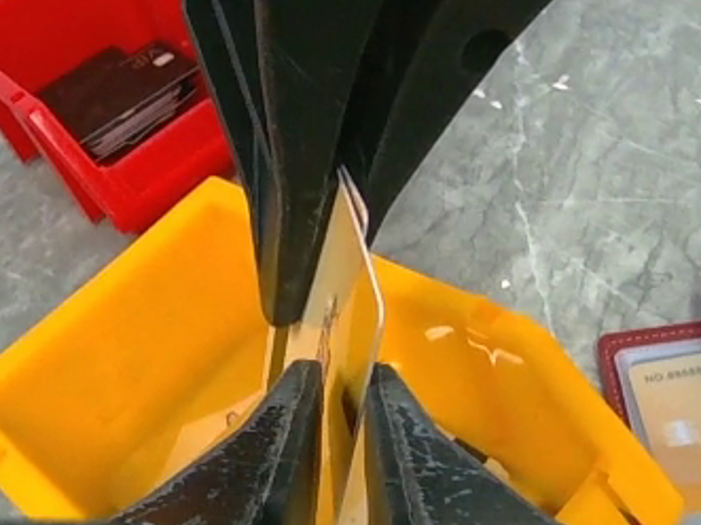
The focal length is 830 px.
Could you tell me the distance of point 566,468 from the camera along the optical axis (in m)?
0.23

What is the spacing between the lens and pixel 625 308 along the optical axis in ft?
1.00

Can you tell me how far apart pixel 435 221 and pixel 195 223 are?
12.0 cm

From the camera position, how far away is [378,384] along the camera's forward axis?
12.8 cm

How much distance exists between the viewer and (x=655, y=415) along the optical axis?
0.854ft

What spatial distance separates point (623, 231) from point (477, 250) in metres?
0.06

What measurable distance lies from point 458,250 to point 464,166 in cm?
5.5

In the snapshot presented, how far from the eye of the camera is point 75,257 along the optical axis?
1.353 ft

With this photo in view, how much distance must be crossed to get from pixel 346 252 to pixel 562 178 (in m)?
0.23

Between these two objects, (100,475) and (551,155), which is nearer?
(100,475)

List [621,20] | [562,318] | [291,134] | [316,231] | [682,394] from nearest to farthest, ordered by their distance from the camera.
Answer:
1. [291,134]
2. [316,231]
3. [682,394]
4. [562,318]
5. [621,20]

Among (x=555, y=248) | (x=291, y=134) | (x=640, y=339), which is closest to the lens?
(x=291, y=134)

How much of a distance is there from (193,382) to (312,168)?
0.17m

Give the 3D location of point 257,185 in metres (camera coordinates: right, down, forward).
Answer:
(-0.020, -0.017, 0.181)

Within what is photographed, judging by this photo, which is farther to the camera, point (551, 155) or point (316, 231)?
point (551, 155)

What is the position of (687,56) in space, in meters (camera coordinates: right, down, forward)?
(0.161, -0.099, 0.398)

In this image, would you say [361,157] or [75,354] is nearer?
[361,157]

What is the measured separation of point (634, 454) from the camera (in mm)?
213

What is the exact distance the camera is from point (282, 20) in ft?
0.40

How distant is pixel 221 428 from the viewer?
0.29 m

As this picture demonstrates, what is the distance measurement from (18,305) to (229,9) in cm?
28.3

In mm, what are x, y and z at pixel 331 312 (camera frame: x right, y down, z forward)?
(-4, 10, 162)

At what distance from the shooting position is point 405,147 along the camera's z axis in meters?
0.15
